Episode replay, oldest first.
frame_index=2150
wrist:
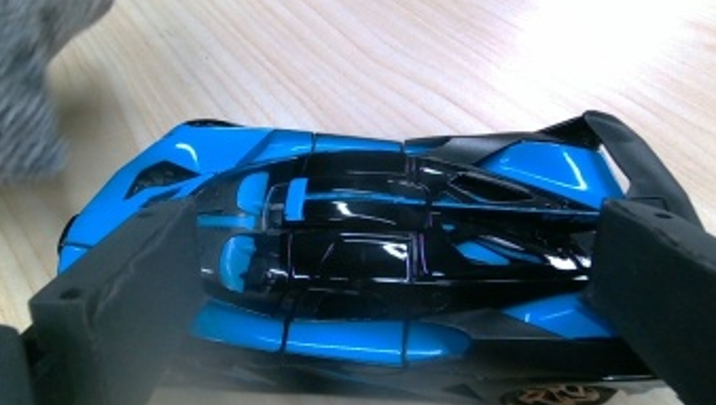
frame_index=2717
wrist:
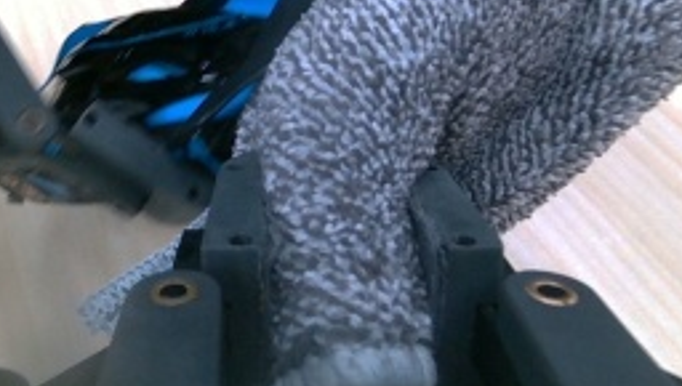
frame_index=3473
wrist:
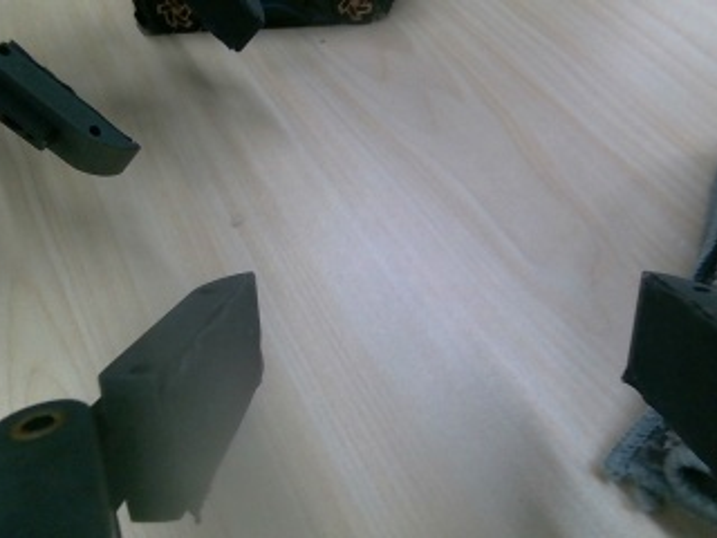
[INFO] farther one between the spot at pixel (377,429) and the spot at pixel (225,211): the spot at pixel (225,211)
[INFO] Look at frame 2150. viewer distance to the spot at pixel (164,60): 189 millimeters
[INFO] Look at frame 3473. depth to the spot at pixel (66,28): 269 millimeters
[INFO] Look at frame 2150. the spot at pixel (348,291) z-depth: 95 millimeters
